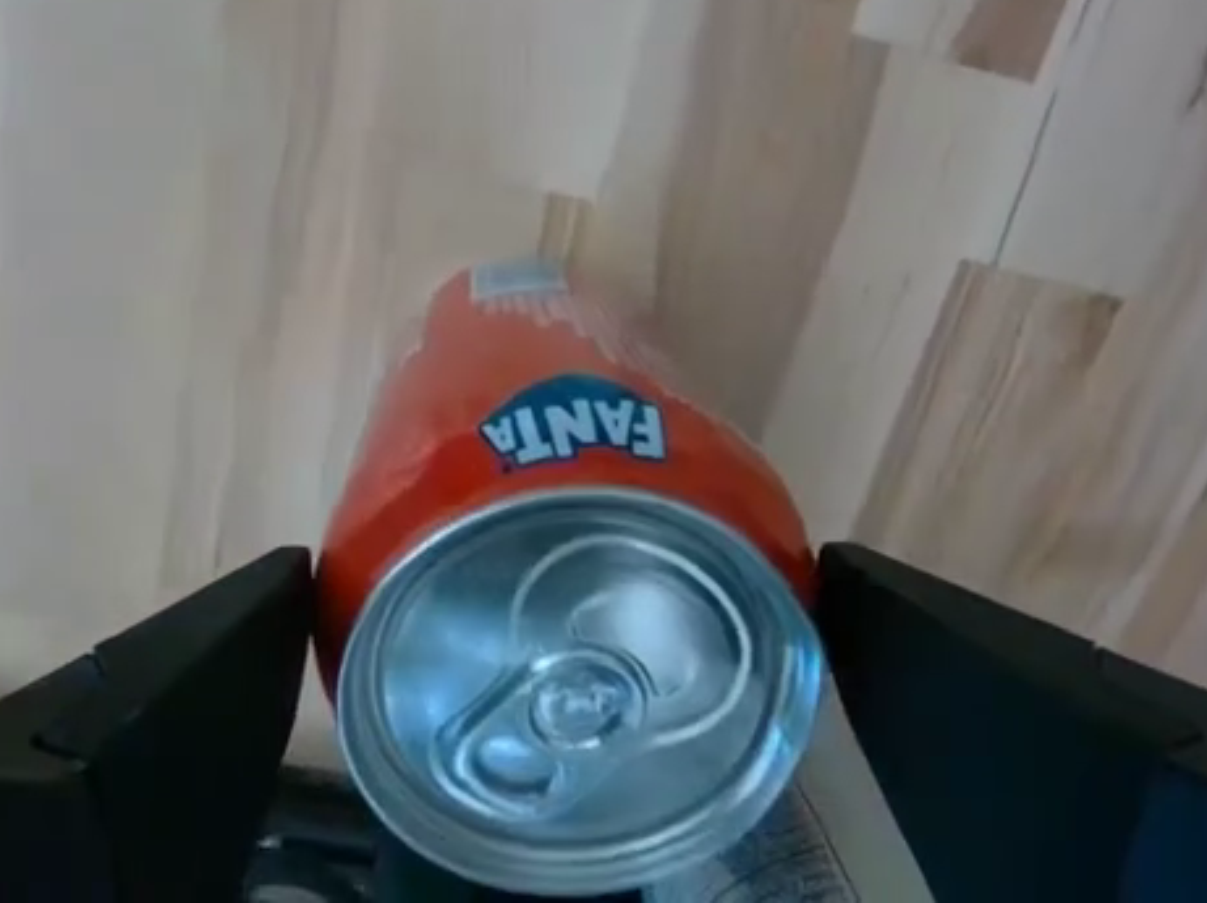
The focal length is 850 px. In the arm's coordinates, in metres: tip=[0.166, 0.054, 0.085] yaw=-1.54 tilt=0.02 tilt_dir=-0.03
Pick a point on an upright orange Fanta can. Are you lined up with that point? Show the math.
Upright orange Fanta can: pixel (566, 613)
Going straight down, the gripper lands at: (573, 587)
Error right in the picture ≈ -0.002 m
Error up in the picture ≈ 0.005 m (measured parallel to the ground, though from here the point appears below the landing spot)
Picture right, in the arm's axes = (cos(yaw), sin(yaw)) = (cos(-1.54), sin(-1.54)) = (0.031, -1.000)
Picture up, in the arm's axes = (-sin(yaw), cos(yaw)) = (1.000, 0.031)
Move = error right × picture right + error up × picture up = -0.002 × (0.031, -1.000) + 0.005 × (1.000, 0.031) = (0.005, 0.002) m
New position = tip + move = (0.166, 0.054) + (0.005, 0.002) = (0.171, 0.056) m
Length of the move = √(0.005² + 0.002²) = 0.005 m
Lined up (within 0.02 m)? 0.005 < 0.02, so yes
